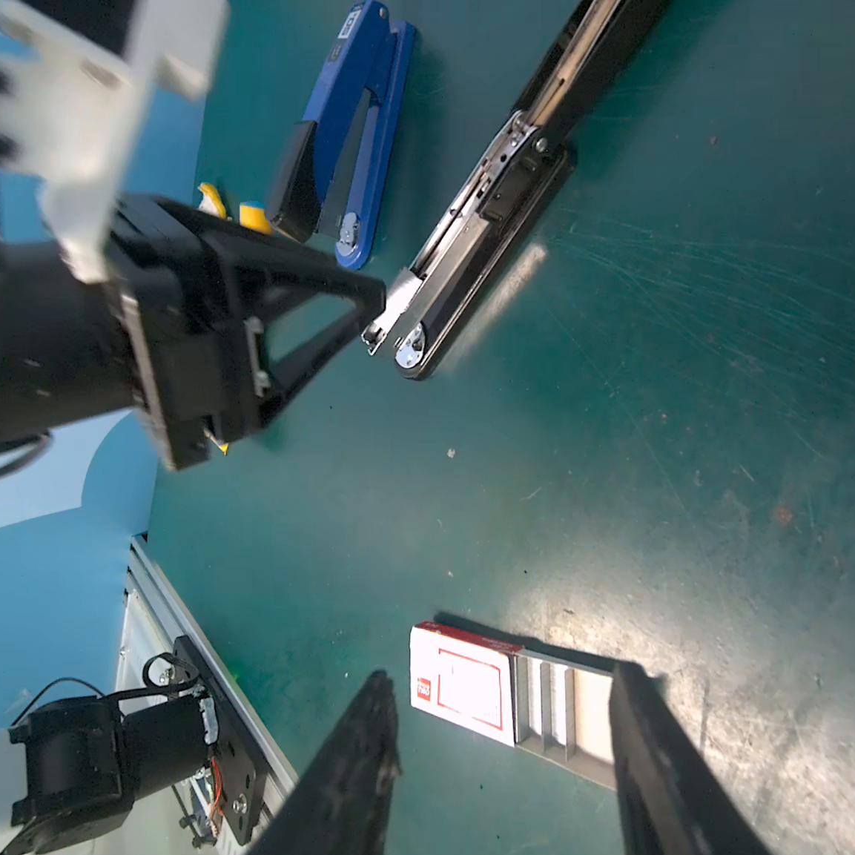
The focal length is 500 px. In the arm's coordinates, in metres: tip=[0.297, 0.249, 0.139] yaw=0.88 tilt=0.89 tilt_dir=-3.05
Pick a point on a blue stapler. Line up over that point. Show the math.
Blue stapler: at (368, 63)
Going straight down, the gripper lands at: (706, 582)
Error right in the image ≈ -0.182 m
Error up in the image ≈ 0.279 m
Image right, in the arm's axes = (cos(yaw), sin(yaw)) = (cos(0.88), sin(0.88)) = (0.637, 0.771)
Image up, in the arm's axes = (-sin(yaw), cos(yaw)) = (-0.771, 0.637)
Move = error right × image right + error up × image up = -0.182 × (0.637, 0.771) + 0.279 × (-0.771, 0.637) = (-0.331, 0.037) m
New position = tip + move = (0.297, 0.249) + (-0.331, 0.037) = (-0.034, 0.286) m
Length of the move = √((-0.331)² + 0.037²) = 0.333 m
Lined up to begin with (within 0.02 m)? 0.333 ≥ 0.02, so no
